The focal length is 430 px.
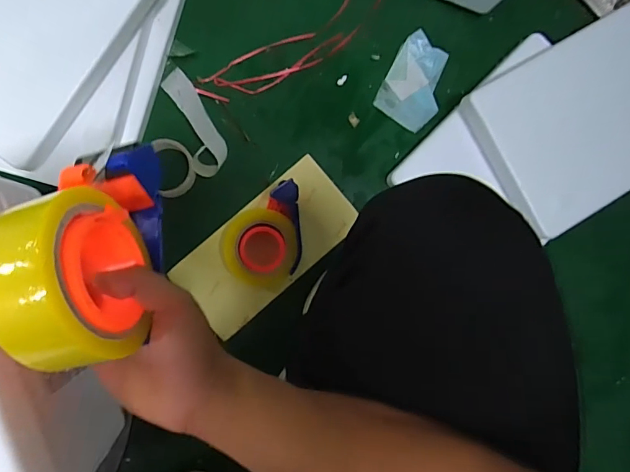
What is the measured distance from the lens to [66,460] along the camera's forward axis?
0.279m

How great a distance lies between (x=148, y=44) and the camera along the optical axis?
659 millimetres

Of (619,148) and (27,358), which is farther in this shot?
(619,148)

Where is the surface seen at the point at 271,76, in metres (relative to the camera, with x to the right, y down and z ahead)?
(-0.075, -0.268, 0.722)

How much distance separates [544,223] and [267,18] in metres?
0.558

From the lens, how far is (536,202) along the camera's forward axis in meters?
0.749

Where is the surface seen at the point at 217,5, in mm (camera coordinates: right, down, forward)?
(-164, -384, 706)

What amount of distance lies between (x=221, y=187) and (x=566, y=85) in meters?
0.602

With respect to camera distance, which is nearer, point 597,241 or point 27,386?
point 27,386

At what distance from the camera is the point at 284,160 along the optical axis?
72.7 cm

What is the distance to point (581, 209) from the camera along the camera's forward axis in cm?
74.2

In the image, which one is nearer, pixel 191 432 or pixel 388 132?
pixel 191 432

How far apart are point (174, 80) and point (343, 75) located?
28.3cm

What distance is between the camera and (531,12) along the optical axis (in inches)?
31.52

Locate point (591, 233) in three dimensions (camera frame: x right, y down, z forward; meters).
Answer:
(0.560, -0.005, 0.943)

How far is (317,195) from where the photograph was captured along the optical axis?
2.414ft

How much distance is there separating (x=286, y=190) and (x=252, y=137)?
12.7 centimetres

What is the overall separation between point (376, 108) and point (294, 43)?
17.6cm

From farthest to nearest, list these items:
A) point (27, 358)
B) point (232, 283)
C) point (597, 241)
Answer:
point (597, 241) → point (232, 283) → point (27, 358)

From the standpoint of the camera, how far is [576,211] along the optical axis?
0.738 meters

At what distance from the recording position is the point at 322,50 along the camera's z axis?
2.402 feet

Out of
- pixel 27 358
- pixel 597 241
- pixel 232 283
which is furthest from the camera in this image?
pixel 597 241

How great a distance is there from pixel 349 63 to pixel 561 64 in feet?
1.135
